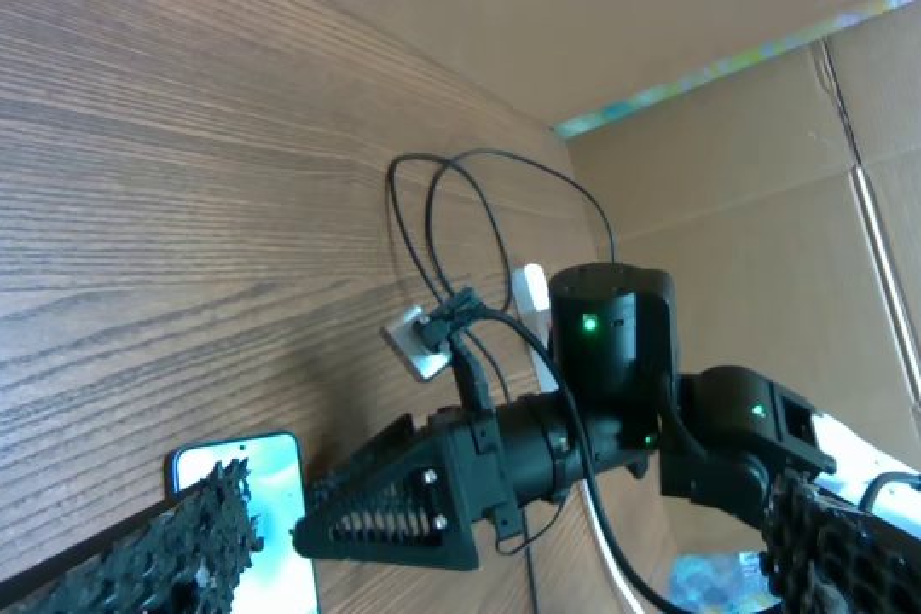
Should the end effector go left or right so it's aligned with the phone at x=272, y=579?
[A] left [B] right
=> A
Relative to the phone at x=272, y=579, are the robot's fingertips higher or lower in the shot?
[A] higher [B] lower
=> A
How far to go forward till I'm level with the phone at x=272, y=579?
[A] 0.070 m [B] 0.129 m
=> B
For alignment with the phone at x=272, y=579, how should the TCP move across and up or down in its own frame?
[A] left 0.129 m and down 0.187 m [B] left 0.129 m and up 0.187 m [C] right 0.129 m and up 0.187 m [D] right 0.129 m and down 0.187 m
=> A
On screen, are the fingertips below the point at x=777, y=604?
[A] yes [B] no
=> B
